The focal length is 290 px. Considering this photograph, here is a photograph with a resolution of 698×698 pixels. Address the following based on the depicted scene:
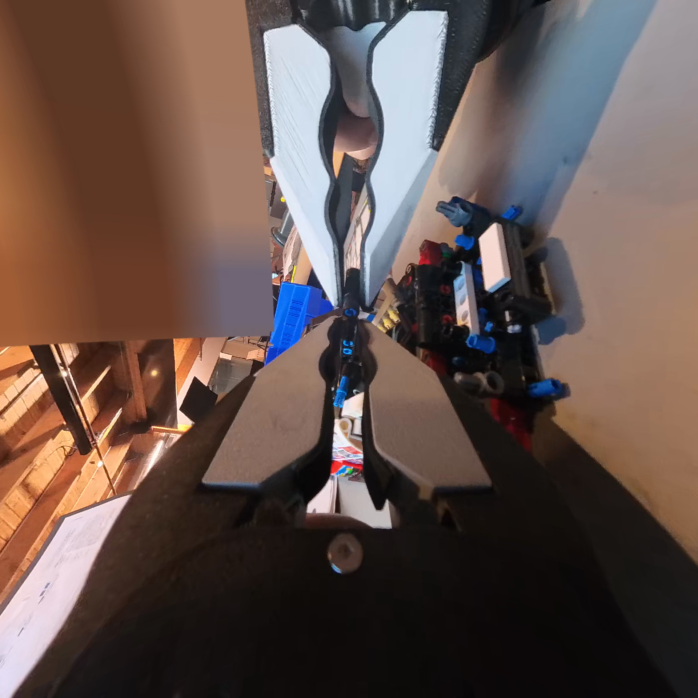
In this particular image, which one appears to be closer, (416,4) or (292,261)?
(416,4)

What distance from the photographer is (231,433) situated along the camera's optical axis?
7.6 cm

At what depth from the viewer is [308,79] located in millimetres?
109

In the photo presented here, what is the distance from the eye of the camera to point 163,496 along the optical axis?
0.062m

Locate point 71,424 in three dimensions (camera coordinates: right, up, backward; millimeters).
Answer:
(-3725, -1017, -3930)

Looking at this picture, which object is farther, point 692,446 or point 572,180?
point 572,180

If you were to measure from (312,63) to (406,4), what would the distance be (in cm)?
3.7

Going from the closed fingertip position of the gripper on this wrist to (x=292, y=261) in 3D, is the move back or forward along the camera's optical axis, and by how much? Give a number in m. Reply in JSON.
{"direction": "forward", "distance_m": 0.514}

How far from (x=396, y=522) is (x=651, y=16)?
0.749 ft

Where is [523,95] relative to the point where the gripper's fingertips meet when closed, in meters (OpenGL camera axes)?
(0.093, 0.120, -0.004)

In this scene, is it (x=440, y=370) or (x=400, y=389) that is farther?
(x=440, y=370)

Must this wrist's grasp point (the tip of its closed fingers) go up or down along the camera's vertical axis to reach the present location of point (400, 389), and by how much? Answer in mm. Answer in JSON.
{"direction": "down", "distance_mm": 27}

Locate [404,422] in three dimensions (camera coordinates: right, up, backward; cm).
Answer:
(1.5, -2.0, -7.9)

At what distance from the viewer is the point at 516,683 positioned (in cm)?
3.8

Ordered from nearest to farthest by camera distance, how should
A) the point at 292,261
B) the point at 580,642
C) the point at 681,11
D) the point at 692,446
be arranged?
the point at 580,642 → the point at 692,446 → the point at 681,11 → the point at 292,261

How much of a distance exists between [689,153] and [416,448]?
0.110 metres

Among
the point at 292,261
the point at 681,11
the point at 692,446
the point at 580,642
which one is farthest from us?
the point at 292,261

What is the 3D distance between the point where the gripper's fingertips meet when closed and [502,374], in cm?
7.7

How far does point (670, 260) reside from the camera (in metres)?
0.079

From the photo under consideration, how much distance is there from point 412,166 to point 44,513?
6.440m

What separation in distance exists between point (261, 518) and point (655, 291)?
0.115m

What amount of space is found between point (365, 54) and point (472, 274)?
101 millimetres

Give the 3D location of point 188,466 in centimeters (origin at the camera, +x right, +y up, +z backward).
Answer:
(-3.7, -2.7, -6.8)

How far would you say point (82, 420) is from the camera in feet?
13.553

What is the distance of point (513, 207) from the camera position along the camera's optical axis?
13.2 cm

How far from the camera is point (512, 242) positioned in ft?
0.341

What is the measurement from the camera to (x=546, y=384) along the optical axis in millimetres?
97
